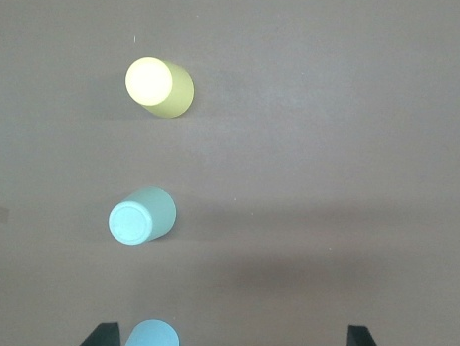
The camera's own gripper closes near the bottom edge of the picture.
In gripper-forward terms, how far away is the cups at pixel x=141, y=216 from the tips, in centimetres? 31.4 centimetres
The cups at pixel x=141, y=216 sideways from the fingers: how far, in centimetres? left by 13.6 centimetres
